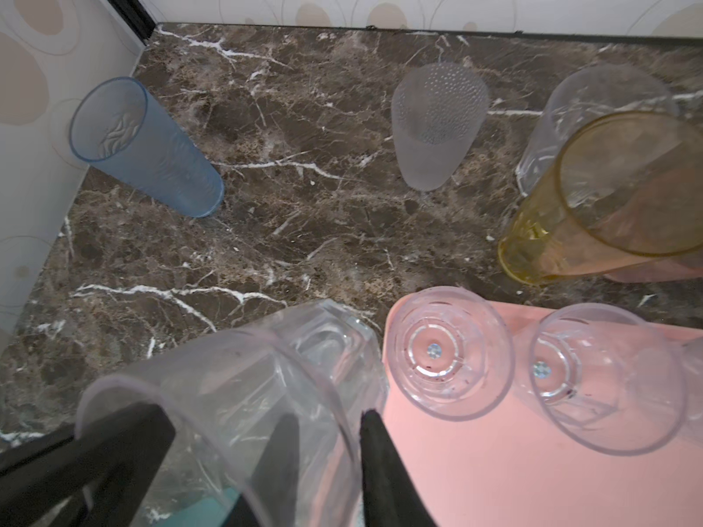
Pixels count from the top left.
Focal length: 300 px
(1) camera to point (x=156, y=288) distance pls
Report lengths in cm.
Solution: I'd estimate 35.6 cm.
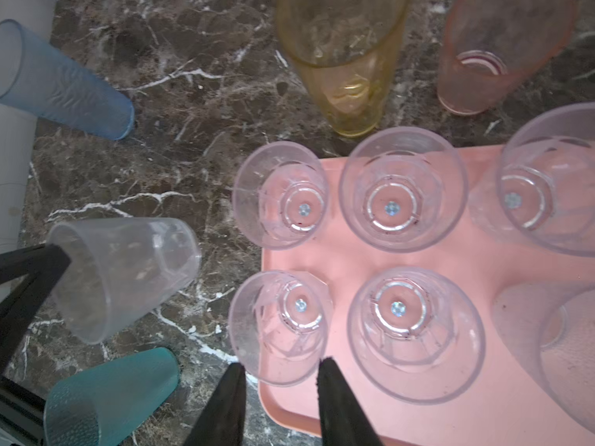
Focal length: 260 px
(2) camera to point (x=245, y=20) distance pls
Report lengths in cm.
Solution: I'd estimate 34.4 cm.
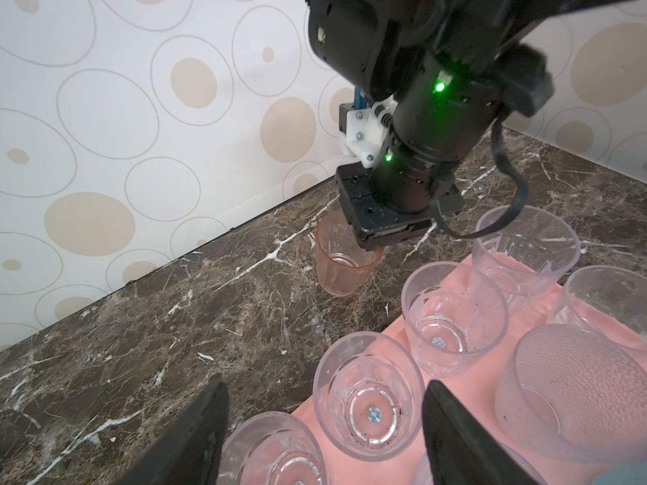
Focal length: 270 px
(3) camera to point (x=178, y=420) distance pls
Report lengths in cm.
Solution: I'd estimate 7.5 cm.
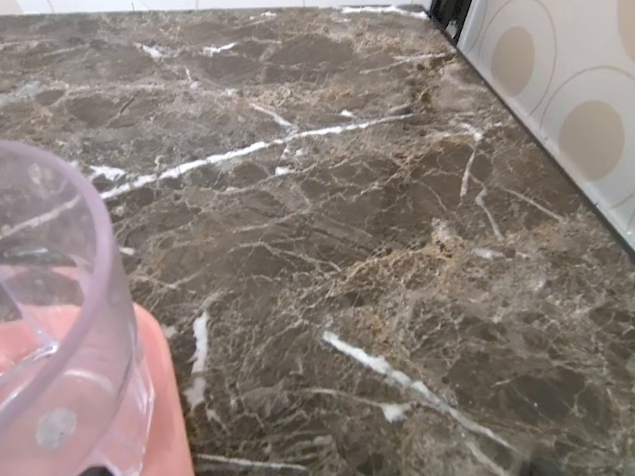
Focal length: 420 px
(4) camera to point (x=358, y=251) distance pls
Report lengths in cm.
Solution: I'd estimate 21.7 cm.
